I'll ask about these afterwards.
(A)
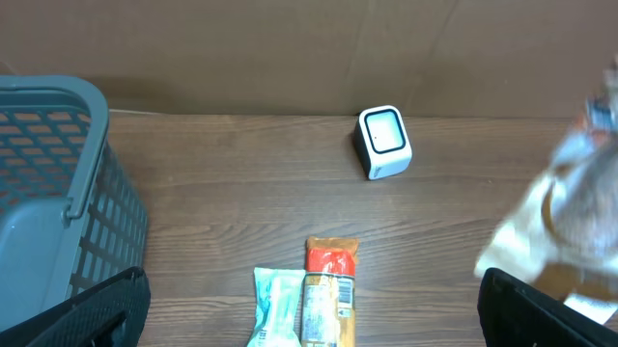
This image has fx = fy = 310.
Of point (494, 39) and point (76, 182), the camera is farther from point (494, 39).
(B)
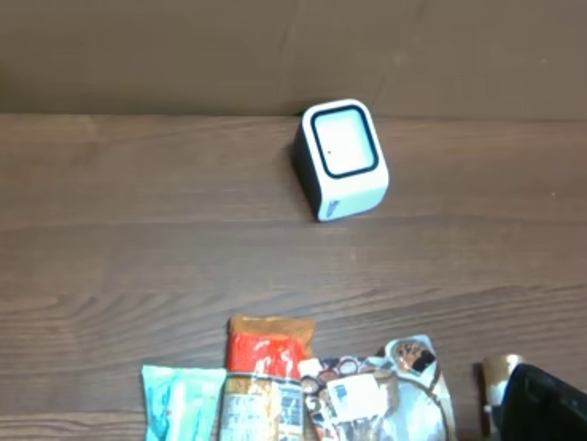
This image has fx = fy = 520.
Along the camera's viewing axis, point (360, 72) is 681 millimeters out.
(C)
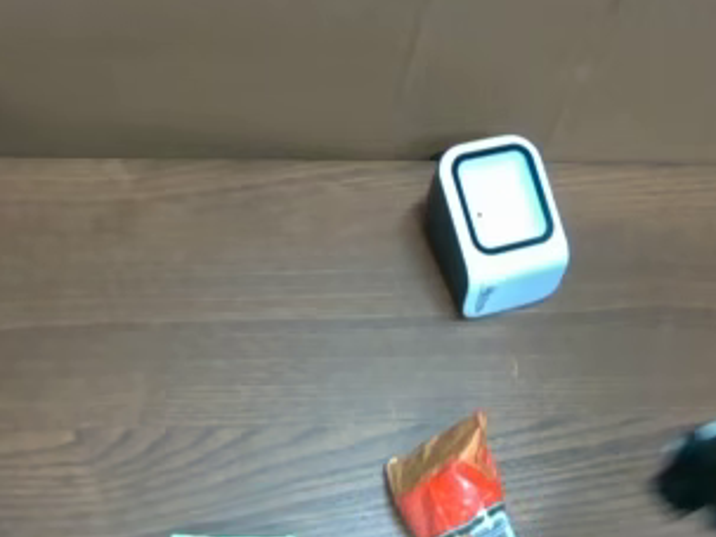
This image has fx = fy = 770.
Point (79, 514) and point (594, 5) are 534 millimeters apart.
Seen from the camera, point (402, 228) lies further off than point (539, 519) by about 120 millimeters.
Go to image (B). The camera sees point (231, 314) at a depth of 579 millimeters.
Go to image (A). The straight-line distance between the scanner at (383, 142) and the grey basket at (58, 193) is 601 millimeters.
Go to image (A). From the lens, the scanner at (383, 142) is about 607 millimeters away.
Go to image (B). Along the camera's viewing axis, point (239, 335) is 543 millimeters out.
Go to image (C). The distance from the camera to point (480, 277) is 604 millimeters.
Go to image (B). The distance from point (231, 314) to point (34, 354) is 214 millimeters.
